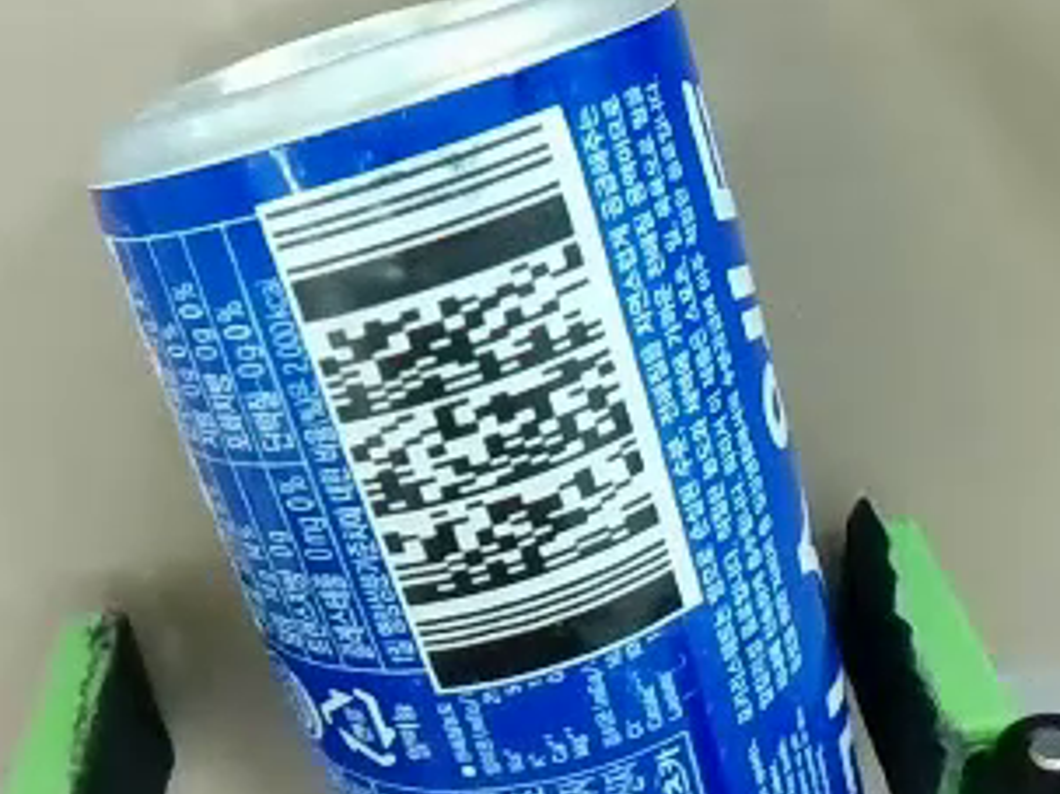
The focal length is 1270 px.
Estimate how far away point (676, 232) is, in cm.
9.3
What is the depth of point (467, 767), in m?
0.097
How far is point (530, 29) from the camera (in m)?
0.088
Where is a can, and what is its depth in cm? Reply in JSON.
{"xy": [432, 260], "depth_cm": 8.6}
